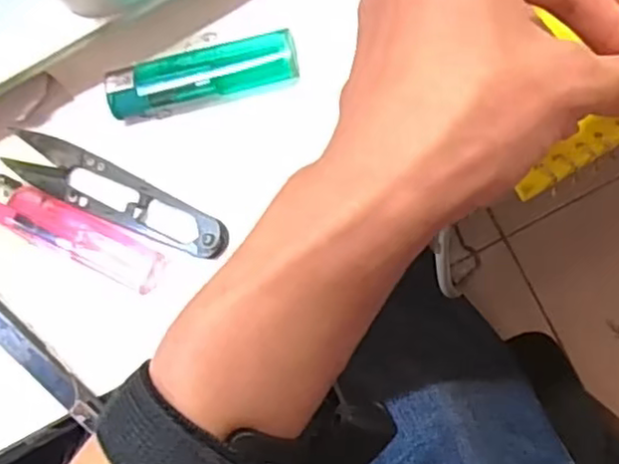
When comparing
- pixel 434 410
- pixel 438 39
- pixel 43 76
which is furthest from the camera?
pixel 434 410

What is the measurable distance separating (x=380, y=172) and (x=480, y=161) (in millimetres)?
28

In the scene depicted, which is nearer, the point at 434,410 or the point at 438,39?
the point at 438,39

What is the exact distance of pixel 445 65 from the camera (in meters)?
0.188

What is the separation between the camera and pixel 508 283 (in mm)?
908

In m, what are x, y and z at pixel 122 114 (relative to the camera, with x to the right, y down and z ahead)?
(-0.074, -0.045, 0.300)

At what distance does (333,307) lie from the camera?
18.4 cm

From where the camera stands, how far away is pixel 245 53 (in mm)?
290

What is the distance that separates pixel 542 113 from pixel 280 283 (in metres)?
0.088

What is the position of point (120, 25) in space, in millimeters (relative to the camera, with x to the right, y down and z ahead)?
(-72, -79, 298)

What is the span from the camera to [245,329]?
0.180 meters

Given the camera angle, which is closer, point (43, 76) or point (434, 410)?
point (43, 76)

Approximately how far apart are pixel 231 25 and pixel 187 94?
35mm

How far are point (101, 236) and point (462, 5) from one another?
173 mm

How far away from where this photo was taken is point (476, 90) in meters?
0.183

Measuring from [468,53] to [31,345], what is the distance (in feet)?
0.699

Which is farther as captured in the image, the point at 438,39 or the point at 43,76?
the point at 43,76

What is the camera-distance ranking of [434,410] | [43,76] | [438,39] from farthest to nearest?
[434,410] > [43,76] > [438,39]

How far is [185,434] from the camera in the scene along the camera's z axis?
7.02 inches

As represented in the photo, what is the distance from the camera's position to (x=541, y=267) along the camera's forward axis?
2.926 feet

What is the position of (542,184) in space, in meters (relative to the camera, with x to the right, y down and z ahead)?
(0.089, -0.018, 0.248)

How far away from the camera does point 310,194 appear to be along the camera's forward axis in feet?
0.609

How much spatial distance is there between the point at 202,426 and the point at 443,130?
102mm
